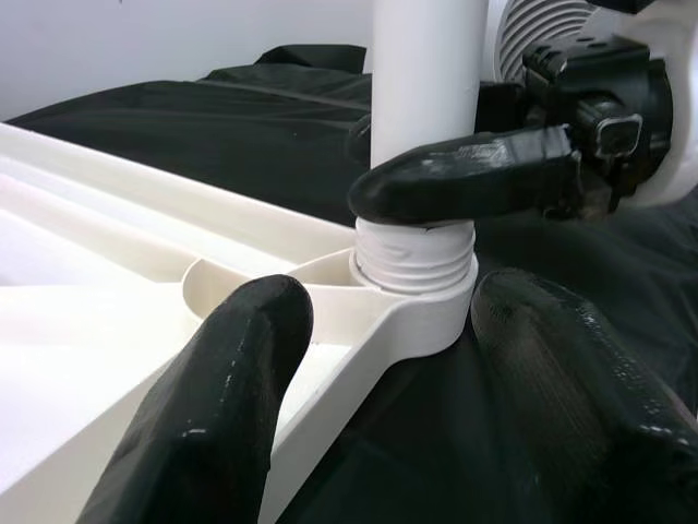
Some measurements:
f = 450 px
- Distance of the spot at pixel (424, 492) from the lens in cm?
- 13.6cm
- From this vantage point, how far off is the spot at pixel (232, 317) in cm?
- 7.5cm
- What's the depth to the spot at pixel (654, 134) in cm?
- 13.9cm
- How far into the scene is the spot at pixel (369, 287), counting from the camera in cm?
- 17.7cm
